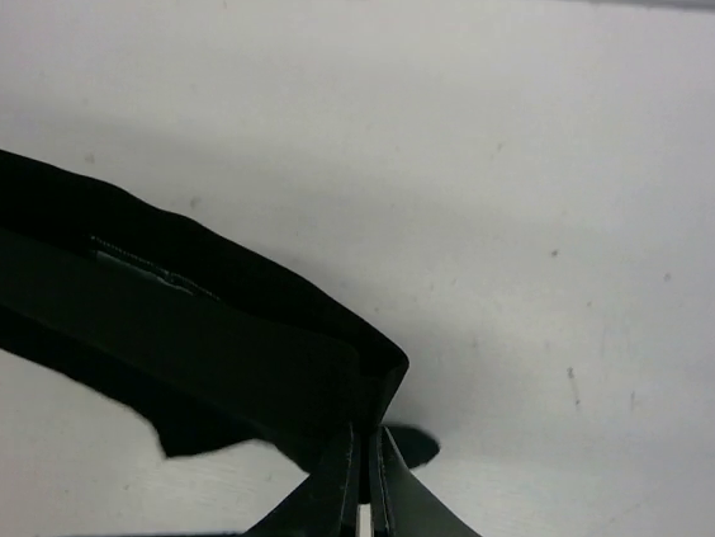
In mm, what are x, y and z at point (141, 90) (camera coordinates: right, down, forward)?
(-151, -124, 354)

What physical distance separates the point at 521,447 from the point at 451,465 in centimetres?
4.9

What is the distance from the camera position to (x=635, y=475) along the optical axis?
322 millimetres

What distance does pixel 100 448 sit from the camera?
36.1cm

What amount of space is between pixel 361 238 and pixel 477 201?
0.264 ft

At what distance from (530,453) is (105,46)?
0.408 meters

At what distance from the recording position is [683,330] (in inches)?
12.49

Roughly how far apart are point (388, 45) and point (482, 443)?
0.275 meters

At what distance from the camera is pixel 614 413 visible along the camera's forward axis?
1.058ft

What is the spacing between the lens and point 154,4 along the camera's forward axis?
353 mm

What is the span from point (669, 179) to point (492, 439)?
206 millimetres

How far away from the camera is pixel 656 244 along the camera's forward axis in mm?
318

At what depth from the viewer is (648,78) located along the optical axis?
1.044 ft

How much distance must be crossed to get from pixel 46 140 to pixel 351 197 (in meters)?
0.225

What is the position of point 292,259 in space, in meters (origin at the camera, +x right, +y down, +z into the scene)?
(-0.045, -0.006, 0.344)

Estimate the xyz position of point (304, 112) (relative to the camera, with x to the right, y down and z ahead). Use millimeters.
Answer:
(-36, -106, 342)

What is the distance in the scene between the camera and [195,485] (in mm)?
354

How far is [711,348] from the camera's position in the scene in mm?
315
